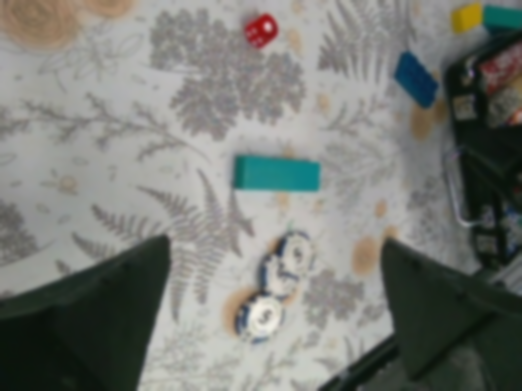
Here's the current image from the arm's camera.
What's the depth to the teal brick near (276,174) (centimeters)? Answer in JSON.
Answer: {"answer_cm": 27.5}
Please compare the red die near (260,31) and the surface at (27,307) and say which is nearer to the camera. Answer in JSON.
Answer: {"answer": "surface at (27,307)"}
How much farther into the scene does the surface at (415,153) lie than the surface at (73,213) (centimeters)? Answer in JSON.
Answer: {"answer_cm": 18.4}
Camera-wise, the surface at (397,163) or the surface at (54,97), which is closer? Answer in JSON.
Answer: {"answer": "surface at (54,97)"}
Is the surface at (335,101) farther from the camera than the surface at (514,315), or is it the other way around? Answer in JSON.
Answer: {"answer": "surface at (335,101)"}
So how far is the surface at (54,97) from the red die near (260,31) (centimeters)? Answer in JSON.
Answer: {"answer_cm": 14.3}
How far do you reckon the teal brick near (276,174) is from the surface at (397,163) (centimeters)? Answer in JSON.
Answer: {"answer_cm": 17.4}
